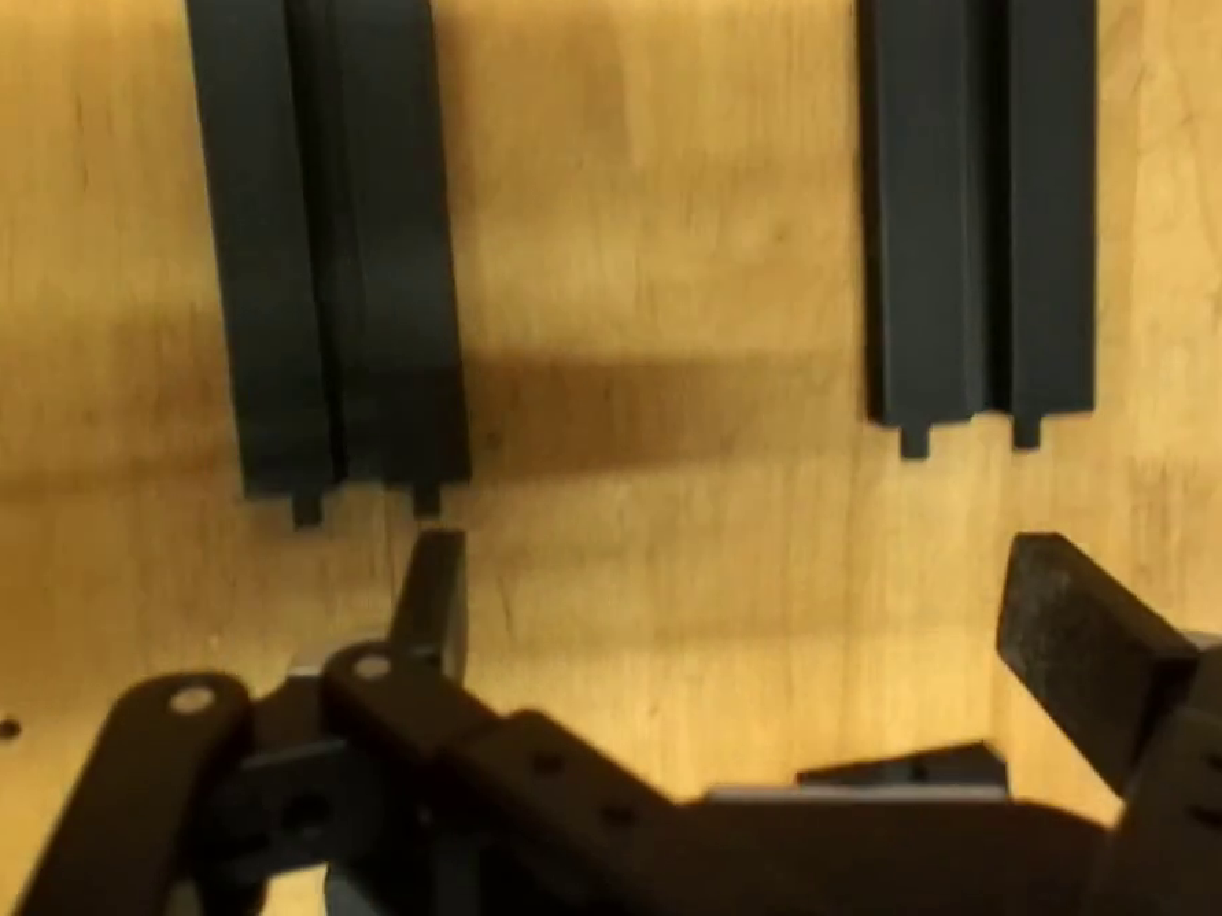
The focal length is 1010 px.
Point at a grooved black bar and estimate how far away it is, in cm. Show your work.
Pixel: (931, 324)
Opposite edges: (864, 193), (984, 192)
Size in pixels = √((984 − 864)² + (193 − 192)²) = 120 px
Real size ≈ 3.5 cm
Distance from the camera = focal length × real size / size in pixels = 1010 × 3.5 / 120 = 29.5 cm
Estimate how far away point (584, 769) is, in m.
0.089
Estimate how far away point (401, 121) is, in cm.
27.1
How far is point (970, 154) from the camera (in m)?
0.289
